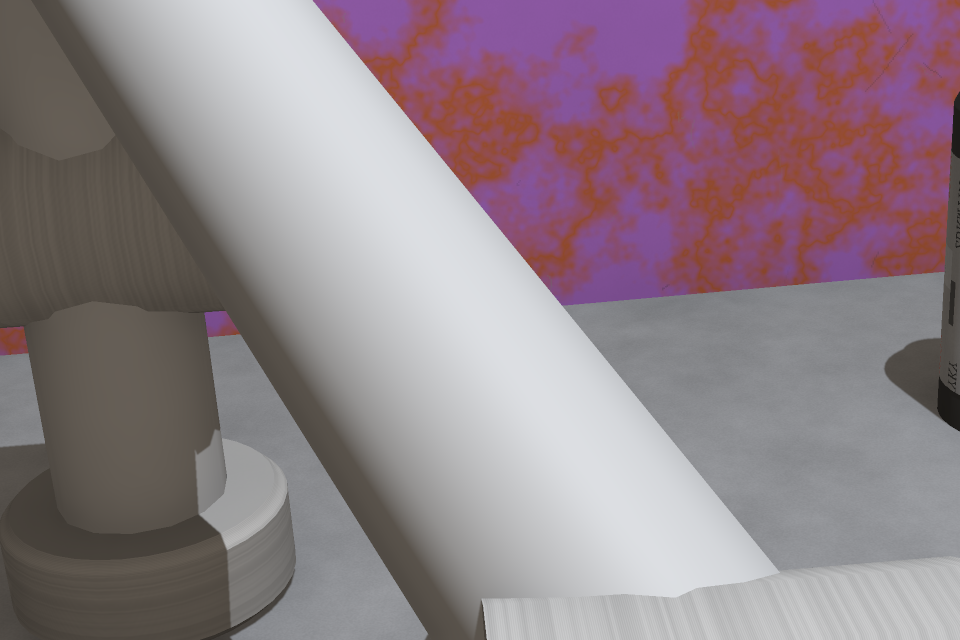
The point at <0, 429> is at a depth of 639 mm.
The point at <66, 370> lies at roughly 457 mm from the camera.
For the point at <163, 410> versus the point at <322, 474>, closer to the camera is the point at <163, 410>.
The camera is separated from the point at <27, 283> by 438 mm.
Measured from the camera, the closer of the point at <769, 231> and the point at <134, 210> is the point at <134, 210>.
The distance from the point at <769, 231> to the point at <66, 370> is 382 mm.
